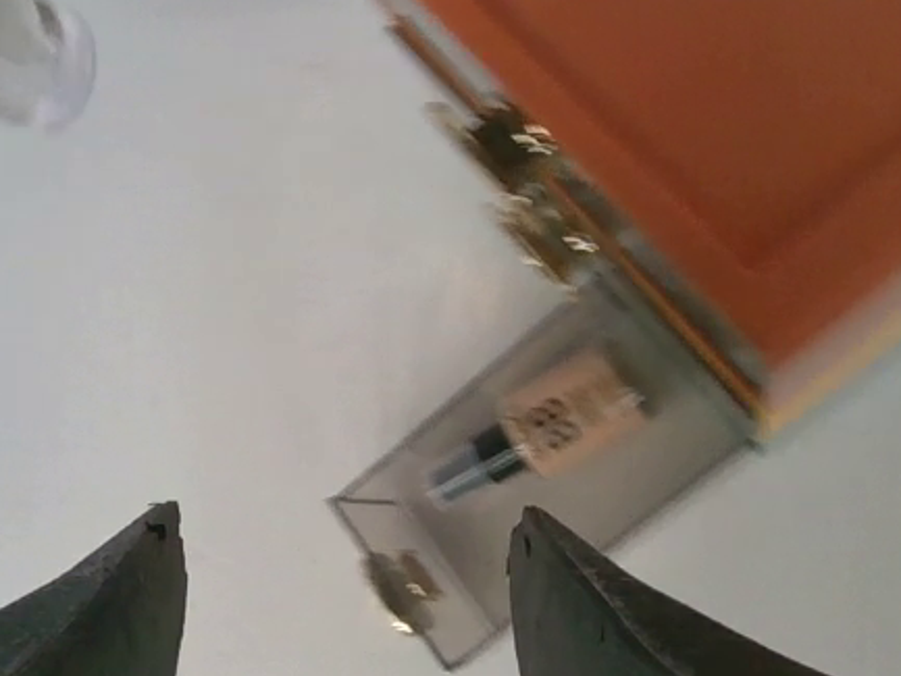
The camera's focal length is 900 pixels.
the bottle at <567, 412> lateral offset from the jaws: 8.1 cm to the right.
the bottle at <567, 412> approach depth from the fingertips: 13.5 cm.
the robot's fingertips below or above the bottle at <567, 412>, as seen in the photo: Below.
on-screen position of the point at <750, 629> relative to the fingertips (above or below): Below.
